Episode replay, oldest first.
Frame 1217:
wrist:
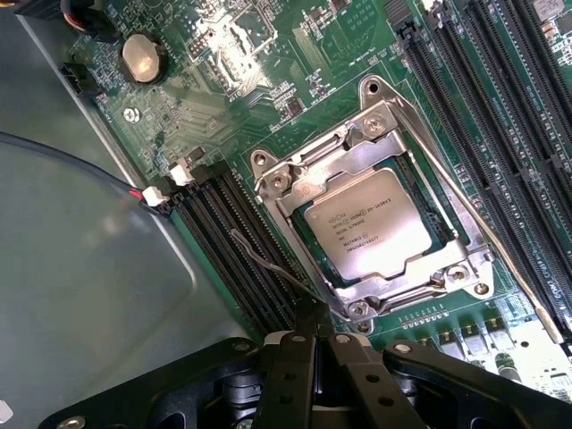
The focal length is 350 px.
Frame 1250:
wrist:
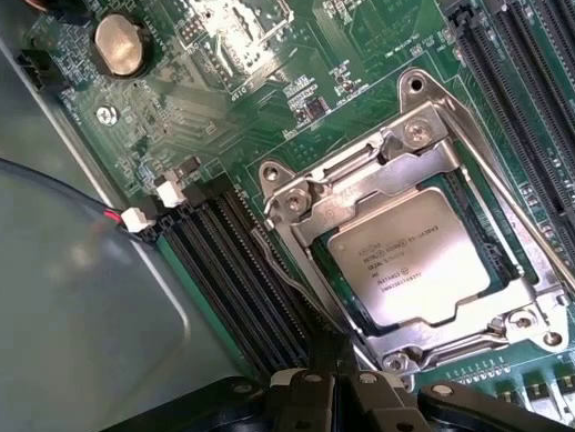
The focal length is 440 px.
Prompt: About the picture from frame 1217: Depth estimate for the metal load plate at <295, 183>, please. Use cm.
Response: The distance from the camera to the metal load plate at <295, 183> is 15.2 centimetres.

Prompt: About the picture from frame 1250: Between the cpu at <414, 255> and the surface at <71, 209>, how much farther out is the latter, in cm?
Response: The offset in depth of the surface at <71, 209> relative to the cpu at <414, 255> is 2.3 centimetres.

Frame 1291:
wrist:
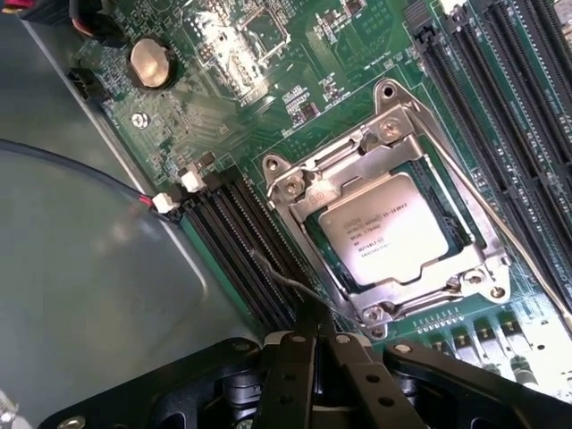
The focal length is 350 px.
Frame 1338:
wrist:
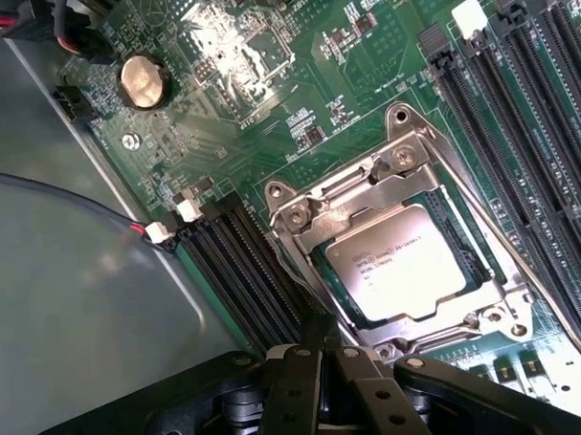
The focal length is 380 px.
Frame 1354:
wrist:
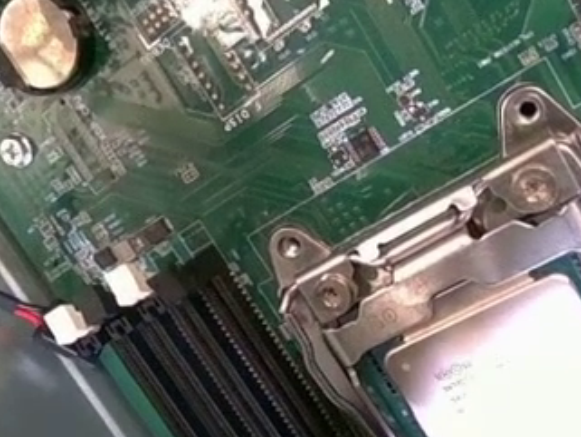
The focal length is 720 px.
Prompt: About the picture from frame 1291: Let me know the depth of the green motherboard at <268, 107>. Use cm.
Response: The depth of the green motherboard at <268, 107> is 15.1 centimetres.

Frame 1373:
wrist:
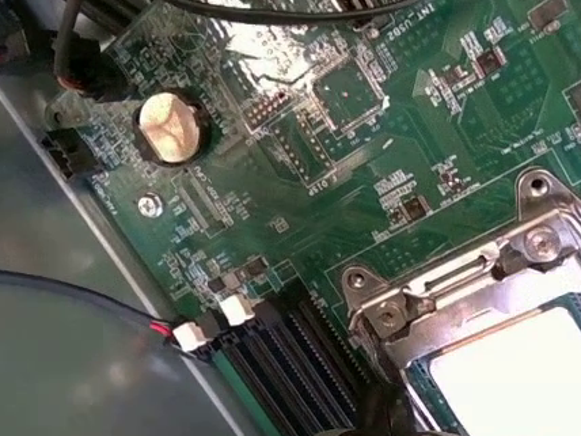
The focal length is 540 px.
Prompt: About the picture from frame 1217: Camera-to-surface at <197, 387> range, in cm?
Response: Measured from the camera, the surface at <197, 387> is 8.8 centimetres away.

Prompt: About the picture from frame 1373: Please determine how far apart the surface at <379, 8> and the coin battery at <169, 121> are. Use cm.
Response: The distance from the surface at <379, 8> to the coin battery at <169, 121> is 7.2 centimetres.

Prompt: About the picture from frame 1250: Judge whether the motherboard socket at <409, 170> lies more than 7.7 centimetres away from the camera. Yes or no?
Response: Yes

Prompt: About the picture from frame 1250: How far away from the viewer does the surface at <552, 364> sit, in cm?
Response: In camera coordinates, the surface at <552, 364> has a depth of 14.5 centimetres.

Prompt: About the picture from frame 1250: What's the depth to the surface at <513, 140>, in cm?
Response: The distance from the camera to the surface at <513, 140> is 12.3 centimetres.

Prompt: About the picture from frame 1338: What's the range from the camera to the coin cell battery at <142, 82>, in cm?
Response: In camera coordinates, the coin cell battery at <142, 82> has a depth of 15.4 centimetres.

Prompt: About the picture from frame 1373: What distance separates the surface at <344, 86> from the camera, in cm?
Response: Seen from the camera, the surface at <344, 86> lies at a depth of 14.4 centimetres.

